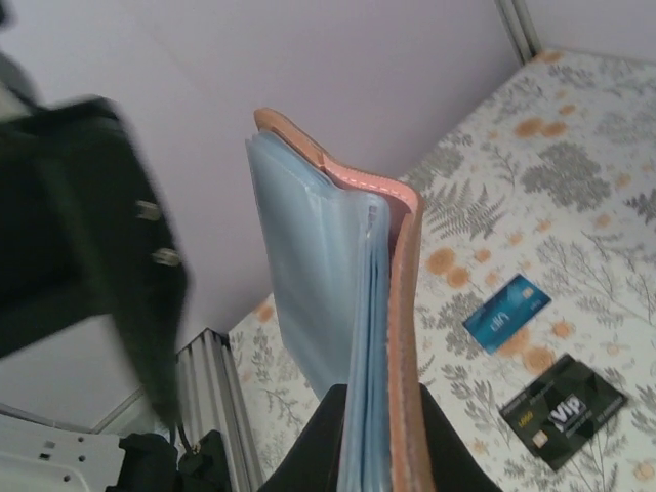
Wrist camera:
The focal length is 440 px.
**Suppose two copies of the black card at pixel (567, 404) slid sideways at the same speed in opposite directions. Which way, left or right, is the one that exits the photo first going?**
Right

**If a level laser beam moves downward across the image from its top, which of the blue card at pixel (519, 299) or the black card at pixel (567, 404) does it cross first?**
The blue card

